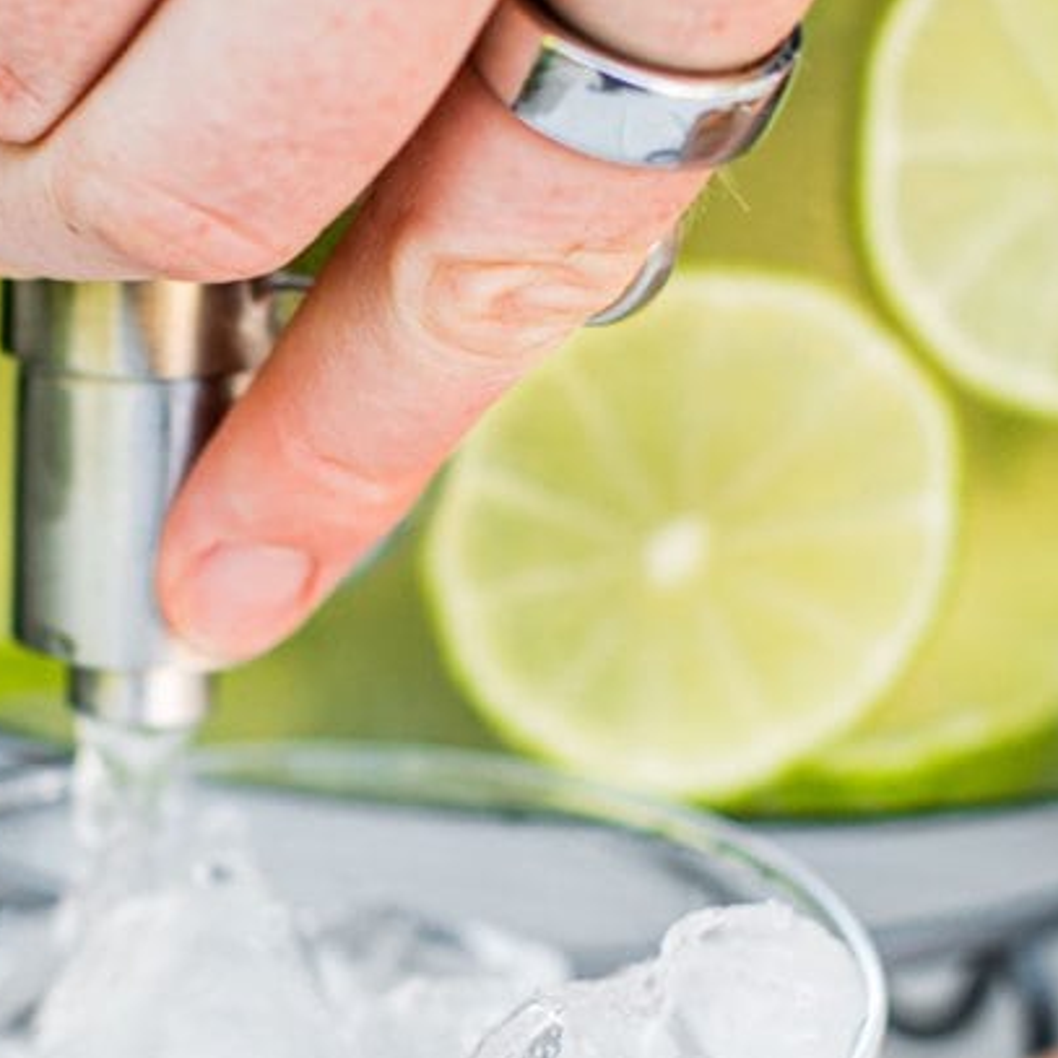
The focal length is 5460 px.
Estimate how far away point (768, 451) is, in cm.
50.4
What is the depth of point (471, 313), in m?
0.409
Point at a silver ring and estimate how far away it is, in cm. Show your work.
Pixel: (625, 94)
Edge pixels: (471, 58), (762, 126)
Size in the image = √((762 - 471)² + (126 - 58)²) = 299 px
Real size ≈ 2.2 cm
Distance = focal length · real size / size in the image = 5460 · 2.2 / 299 = 40.2 cm
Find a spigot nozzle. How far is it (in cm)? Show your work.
Pixel: (120, 471)
Edge pixels: (92, 713), (141, 284)
Size in the image = √((141 - 92)² + (713 - 284)²) = 432 px
Real size ≈ 3.5 cm
Distance = focal length · real size / size in the image = 5460 · 3.5 / 432 = 44.2 cm
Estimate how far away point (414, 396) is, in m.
0.417
